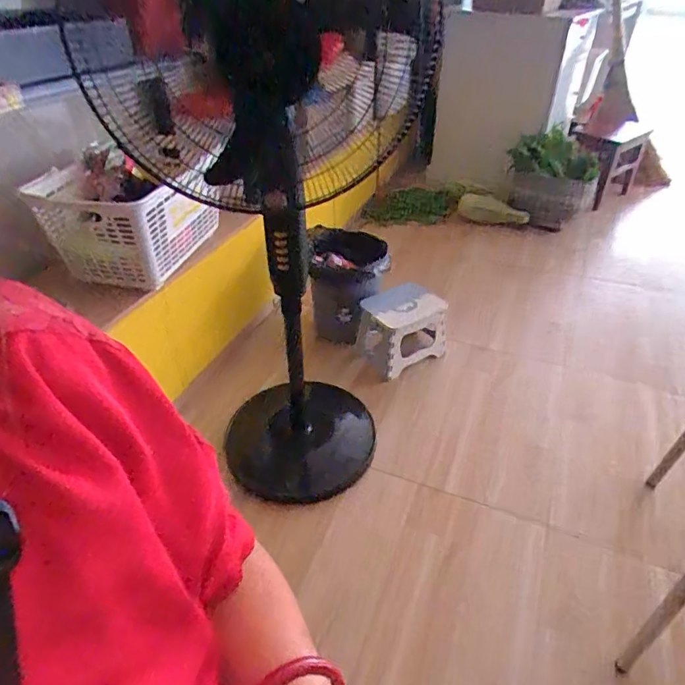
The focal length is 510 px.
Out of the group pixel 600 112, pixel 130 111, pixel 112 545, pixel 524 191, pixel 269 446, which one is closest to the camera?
pixel 112 545

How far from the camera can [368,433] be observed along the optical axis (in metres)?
1.444

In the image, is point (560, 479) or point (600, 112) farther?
point (600, 112)

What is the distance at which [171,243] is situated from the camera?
43.96 inches

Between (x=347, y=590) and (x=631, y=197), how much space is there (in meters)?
2.336

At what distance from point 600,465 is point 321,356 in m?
0.806

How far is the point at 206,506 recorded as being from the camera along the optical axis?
29.7cm

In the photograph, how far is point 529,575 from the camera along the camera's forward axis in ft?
3.366

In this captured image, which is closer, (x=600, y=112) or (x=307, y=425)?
(x=307, y=425)

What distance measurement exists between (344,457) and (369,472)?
162mm

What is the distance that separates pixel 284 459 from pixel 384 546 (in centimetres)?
34.2

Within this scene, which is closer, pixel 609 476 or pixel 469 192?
pixel 609 476

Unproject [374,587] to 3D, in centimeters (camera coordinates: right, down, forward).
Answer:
(6.9, 53.1, 110.0)

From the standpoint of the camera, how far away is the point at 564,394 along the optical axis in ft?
4.290

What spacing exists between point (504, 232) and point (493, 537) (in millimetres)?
1288

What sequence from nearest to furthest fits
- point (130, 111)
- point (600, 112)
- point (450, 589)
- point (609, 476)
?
point (130, 111) → point (450, 589) → point (609, 476) → point (600, 112)

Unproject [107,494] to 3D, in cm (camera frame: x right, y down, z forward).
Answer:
(-10.9, 7.1, 23.5)

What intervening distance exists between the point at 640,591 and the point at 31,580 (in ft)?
3.479

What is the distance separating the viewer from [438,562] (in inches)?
43.42

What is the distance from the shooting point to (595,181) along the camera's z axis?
6.431ft

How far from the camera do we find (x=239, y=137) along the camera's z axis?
33.01 inches

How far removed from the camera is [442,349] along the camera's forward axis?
150.6 cm

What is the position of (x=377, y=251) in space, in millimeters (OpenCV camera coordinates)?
(99, -262, 1452)
